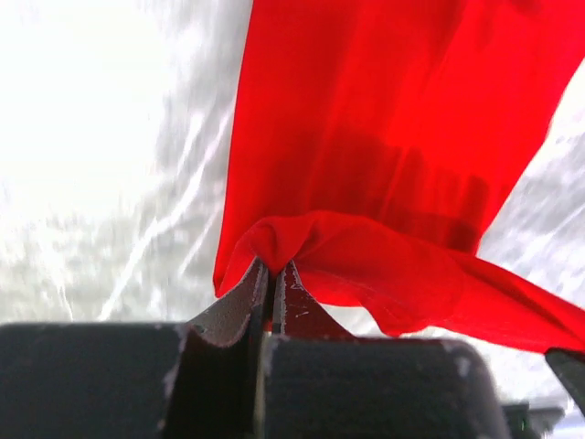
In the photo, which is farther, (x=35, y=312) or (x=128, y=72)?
(x=35, y=312)

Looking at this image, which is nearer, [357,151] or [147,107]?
[147,107]

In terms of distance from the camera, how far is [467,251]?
0.910ft

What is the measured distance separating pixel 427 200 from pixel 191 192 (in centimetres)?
15.8

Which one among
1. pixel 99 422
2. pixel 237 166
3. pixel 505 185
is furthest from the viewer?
pixel 505 185

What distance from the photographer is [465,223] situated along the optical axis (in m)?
0.264

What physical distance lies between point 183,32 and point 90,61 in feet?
0.146

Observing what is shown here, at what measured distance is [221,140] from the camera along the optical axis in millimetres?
197

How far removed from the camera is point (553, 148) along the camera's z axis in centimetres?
25.8

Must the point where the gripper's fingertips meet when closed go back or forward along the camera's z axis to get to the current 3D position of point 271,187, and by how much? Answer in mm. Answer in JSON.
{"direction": "forward", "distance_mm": 64}

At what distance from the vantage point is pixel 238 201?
0.213 m

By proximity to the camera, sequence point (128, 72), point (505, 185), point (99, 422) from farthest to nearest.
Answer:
point (505, 185), point (128, 72), point (99, 422)

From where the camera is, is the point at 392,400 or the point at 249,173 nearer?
the point at 392,400

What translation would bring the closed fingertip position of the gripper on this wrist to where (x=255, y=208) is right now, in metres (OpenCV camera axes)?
(-0.016, -0.026, 0.067)

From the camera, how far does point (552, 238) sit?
1.030 feet

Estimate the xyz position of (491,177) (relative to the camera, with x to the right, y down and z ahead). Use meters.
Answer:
(0.140, -0.031, 0.249)

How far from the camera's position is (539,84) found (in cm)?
22.0

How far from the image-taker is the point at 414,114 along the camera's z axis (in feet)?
0.701

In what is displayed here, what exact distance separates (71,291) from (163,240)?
2.71 inches

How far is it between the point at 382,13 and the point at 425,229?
0.478ft

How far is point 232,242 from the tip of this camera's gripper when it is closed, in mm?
82

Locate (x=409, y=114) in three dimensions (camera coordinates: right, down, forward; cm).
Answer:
(7.0, -6.4, 21.3)

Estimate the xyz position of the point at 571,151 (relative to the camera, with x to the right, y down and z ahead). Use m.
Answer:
(0.209, -0.052, 0.263)

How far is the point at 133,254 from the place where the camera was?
22.2cm

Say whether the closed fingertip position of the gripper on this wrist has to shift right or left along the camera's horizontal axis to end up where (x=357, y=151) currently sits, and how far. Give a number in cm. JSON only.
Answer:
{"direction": "right", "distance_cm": 4.6}

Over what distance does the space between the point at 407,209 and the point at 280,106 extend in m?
0.116

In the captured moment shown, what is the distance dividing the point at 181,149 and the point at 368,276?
0.119 meters
